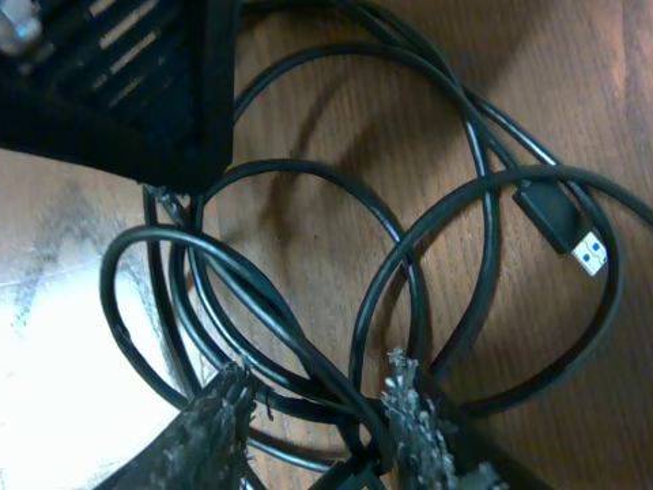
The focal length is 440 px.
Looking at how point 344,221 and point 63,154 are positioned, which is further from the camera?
point 344,221

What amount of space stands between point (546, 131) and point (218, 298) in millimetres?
139

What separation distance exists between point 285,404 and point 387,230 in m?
0.07

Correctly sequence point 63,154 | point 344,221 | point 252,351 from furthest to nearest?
point 344,221 > point 252,351 > point 63,154

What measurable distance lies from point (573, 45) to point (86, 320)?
0.21m

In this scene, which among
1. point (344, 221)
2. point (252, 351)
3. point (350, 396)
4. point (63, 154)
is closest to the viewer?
point (63, 154)

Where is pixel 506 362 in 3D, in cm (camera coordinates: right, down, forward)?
(6.4, 4.2, 15.9)

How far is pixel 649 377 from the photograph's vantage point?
6.25 inches

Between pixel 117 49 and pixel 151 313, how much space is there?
0.11 metres

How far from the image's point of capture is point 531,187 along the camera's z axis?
159 mm

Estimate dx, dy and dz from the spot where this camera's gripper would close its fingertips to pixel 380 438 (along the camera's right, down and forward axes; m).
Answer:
(0.019, 0.020, 0.029)

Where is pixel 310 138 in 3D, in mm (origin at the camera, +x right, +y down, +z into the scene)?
(-6, -41, 170)

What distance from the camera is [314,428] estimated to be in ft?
0.51

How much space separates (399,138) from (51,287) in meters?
0.14

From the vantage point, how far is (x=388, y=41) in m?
0.17

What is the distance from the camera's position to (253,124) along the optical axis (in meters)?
0.17

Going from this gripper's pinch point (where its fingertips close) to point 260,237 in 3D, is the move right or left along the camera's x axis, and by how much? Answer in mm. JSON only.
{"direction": "left", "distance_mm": 21}

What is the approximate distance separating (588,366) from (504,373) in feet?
0.10

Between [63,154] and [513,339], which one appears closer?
[63,154]

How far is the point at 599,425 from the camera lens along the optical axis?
157 mm

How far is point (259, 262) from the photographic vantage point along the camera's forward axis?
16.4 centimetres

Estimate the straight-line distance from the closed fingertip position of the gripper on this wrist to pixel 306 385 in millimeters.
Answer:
40

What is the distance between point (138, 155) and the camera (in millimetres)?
83

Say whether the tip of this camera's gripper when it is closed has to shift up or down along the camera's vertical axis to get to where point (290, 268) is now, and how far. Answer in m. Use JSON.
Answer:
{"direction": "up", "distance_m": 0.026}

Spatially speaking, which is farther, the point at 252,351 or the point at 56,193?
the point at 56,193

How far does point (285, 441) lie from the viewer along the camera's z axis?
15.6 centimetres

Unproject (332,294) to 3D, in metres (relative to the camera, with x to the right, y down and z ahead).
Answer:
(0.002, 0.018, 0.162)
